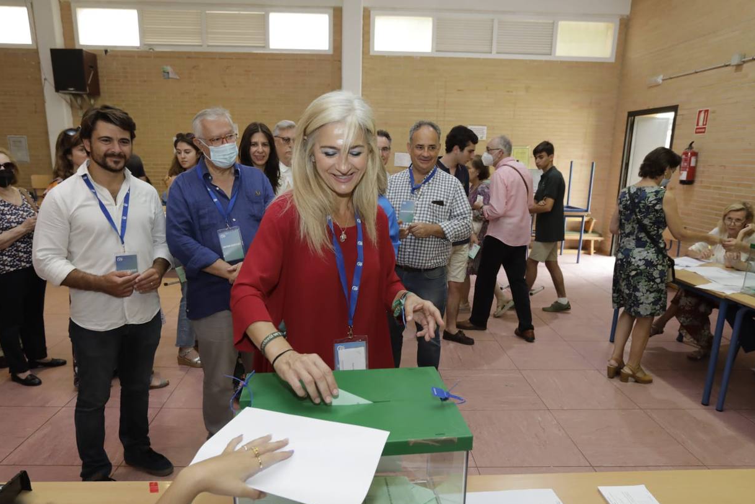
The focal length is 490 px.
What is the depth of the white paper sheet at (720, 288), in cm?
356.2
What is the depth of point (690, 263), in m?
4.363
